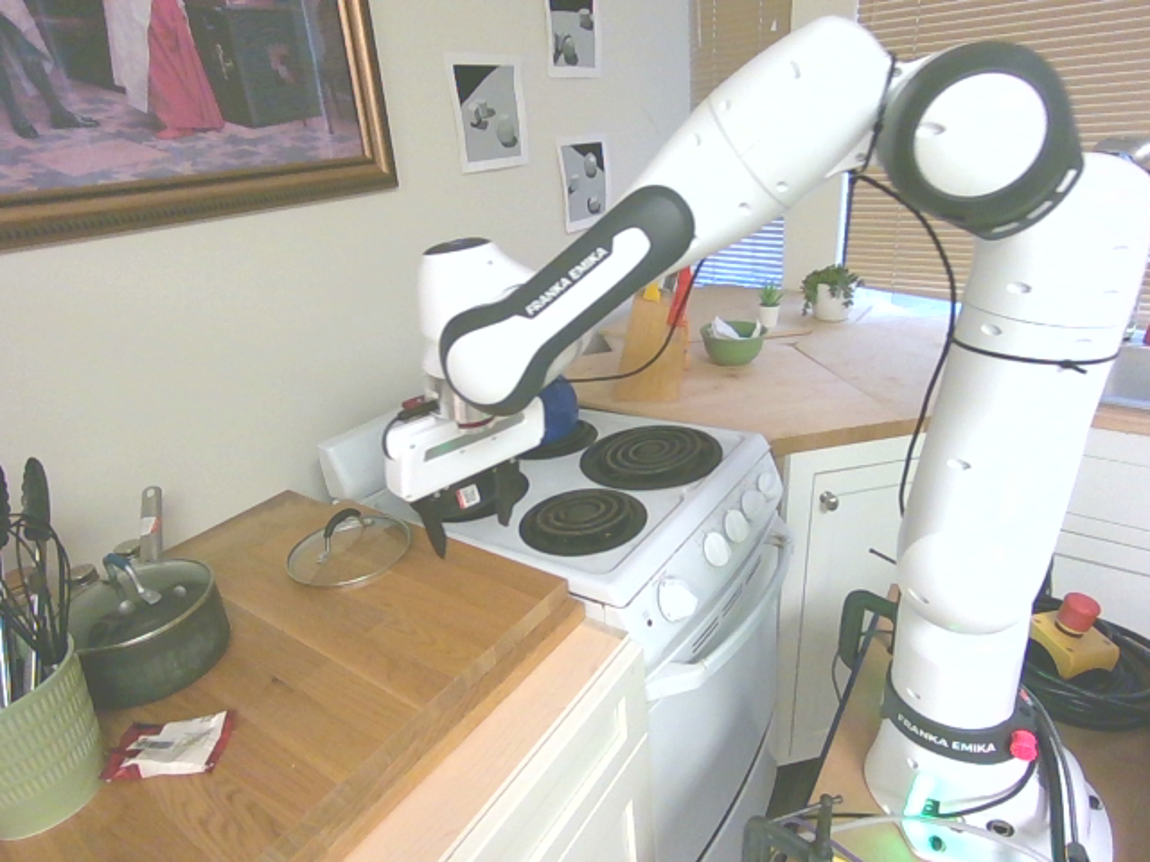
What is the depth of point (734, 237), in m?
0.583
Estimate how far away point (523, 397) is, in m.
0.625
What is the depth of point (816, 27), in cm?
51.0
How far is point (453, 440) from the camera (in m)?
0.776
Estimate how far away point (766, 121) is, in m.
0.522
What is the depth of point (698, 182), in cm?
55.1
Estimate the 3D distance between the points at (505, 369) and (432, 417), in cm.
18.3
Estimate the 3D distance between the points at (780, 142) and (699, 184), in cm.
6.4
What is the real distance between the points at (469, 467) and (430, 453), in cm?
5.8
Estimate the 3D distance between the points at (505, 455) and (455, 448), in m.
0.076
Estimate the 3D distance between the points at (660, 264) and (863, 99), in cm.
18.0
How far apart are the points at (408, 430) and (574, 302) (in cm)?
25.3
